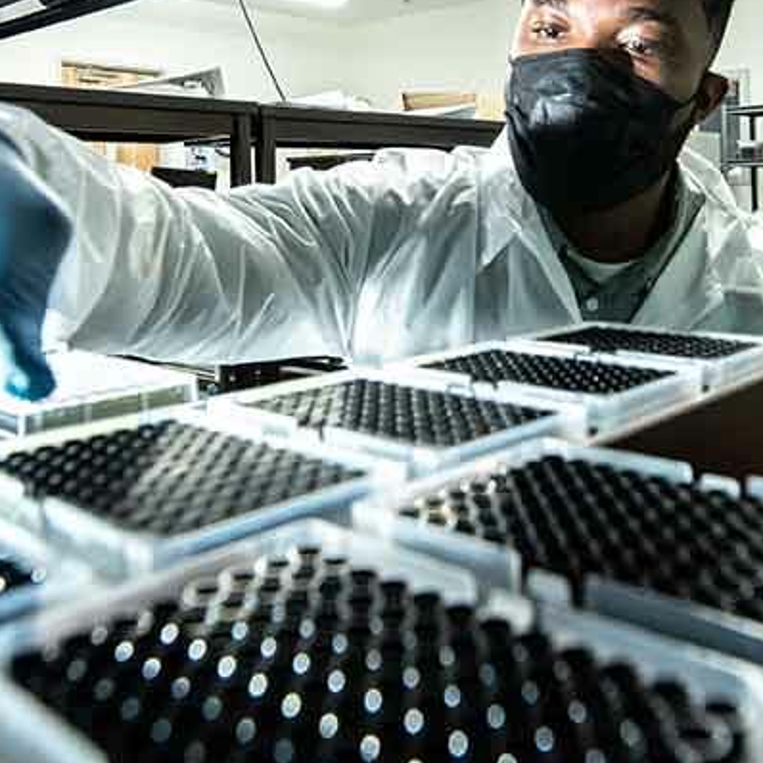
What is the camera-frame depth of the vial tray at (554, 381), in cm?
82.1
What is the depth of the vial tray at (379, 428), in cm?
70.5
